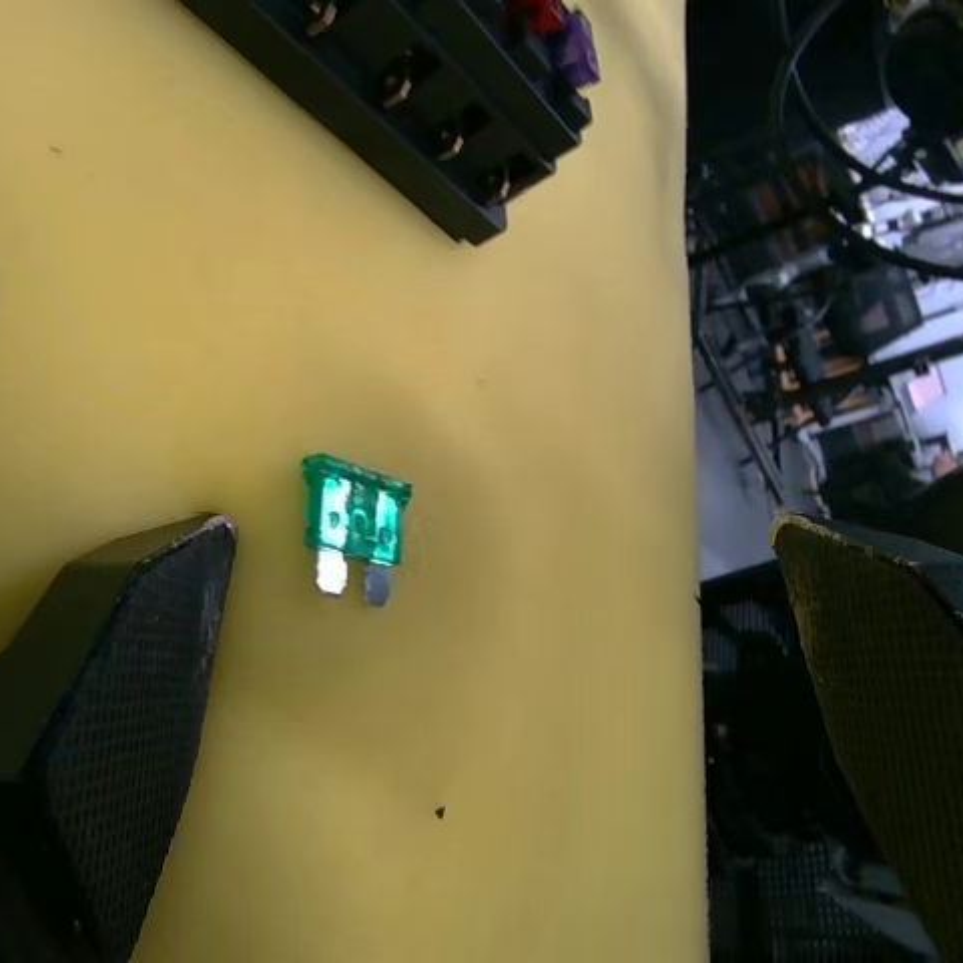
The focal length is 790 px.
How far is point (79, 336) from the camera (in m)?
0.09
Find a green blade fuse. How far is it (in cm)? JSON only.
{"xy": [354, 526], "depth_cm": 10.7}
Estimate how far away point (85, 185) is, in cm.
9.1
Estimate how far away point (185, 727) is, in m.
0.08
